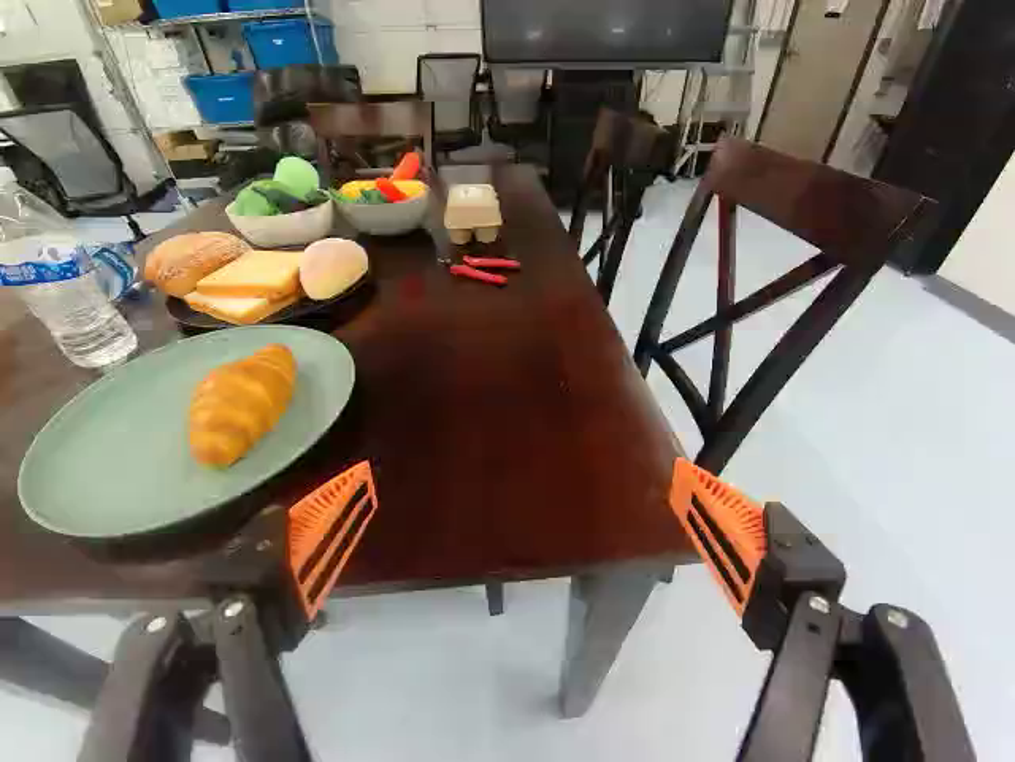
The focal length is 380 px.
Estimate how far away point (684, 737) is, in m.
0.70
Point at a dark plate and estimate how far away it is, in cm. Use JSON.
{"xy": [297, 313], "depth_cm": 44.3}
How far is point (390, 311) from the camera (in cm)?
47.8
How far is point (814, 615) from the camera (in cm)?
10.1
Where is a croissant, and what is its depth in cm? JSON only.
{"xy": [241, 397], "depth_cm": 29.8}
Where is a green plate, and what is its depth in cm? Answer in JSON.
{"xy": [111, 472], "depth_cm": 27.5}
